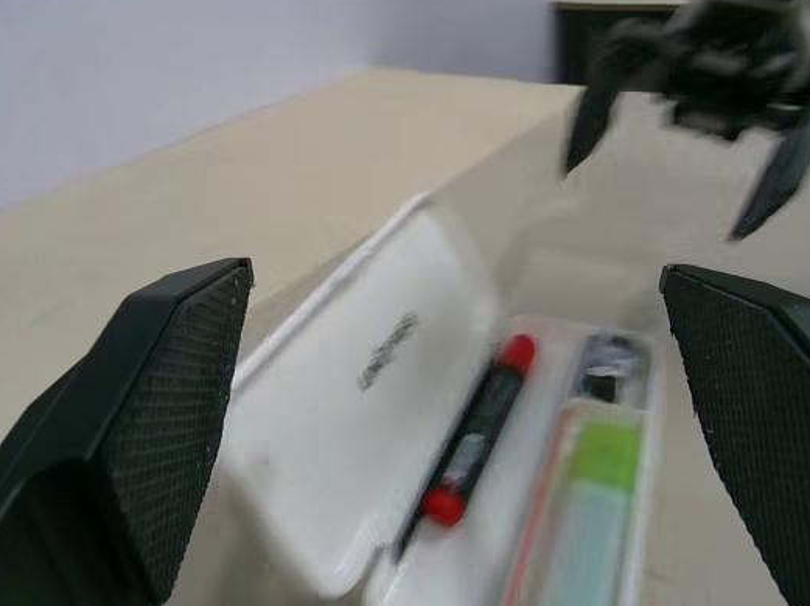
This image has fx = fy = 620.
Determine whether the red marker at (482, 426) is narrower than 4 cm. Yes.
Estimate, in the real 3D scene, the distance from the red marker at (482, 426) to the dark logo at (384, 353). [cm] 6.2 cm.
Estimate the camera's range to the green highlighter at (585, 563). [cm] 22.3 cm.
